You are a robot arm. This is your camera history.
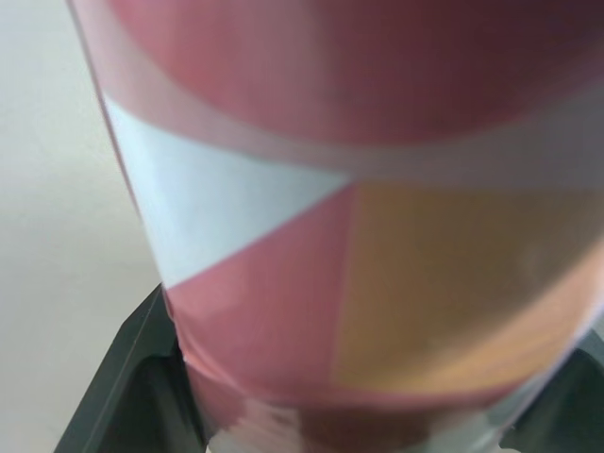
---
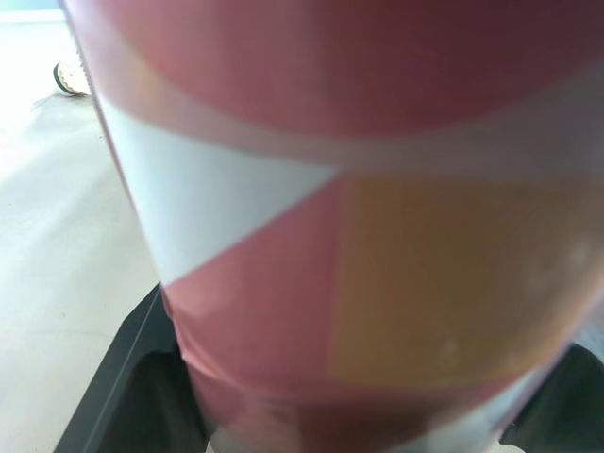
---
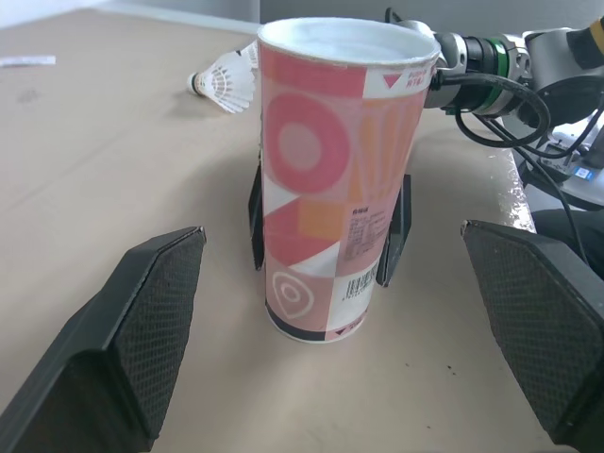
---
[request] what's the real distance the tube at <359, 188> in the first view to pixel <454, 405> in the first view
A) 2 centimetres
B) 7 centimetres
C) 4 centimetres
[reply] C) 4 centimetres
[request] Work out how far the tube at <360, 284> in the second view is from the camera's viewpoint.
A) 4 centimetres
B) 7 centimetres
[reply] A) 4 centimetres
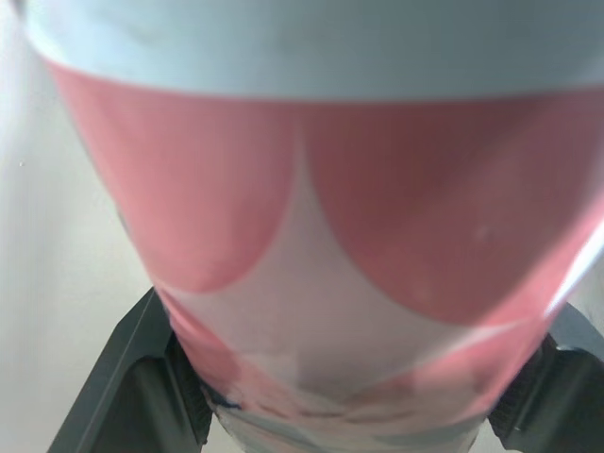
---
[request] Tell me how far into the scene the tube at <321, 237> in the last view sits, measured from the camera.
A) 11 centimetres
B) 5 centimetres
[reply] B) 5 centimetres
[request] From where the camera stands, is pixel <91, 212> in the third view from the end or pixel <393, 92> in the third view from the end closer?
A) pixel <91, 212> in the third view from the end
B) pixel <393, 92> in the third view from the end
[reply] B) pixel <393, 92> in the third view from the end
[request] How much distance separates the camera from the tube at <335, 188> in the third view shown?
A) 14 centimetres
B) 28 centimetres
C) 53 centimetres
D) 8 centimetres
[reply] A) 14 centimetres
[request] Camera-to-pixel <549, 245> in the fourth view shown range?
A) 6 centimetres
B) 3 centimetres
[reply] A) 6 centimetres
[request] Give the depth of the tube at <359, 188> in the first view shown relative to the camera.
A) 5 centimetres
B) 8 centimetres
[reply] A) 5 centimetres
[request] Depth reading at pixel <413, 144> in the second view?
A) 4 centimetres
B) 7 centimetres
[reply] A) 4 centimetres
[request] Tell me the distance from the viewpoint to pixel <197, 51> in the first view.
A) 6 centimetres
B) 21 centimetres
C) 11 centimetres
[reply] A) 6 centimetres
